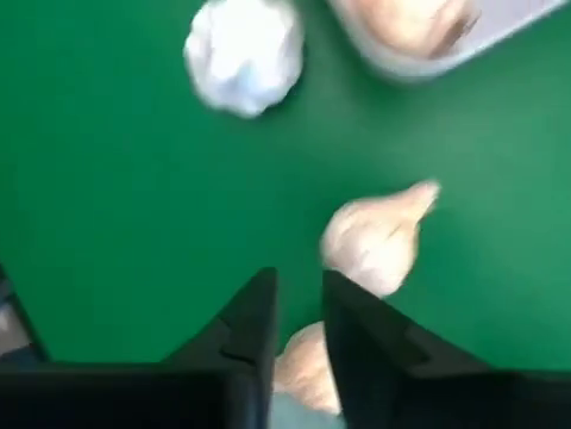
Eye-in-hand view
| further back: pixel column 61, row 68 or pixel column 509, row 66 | pixel column 61, row 68 |
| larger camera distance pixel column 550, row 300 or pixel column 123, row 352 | pixel column 123, row 352 |
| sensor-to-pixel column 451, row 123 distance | 19.6cm |
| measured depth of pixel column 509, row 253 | 19.9cm |
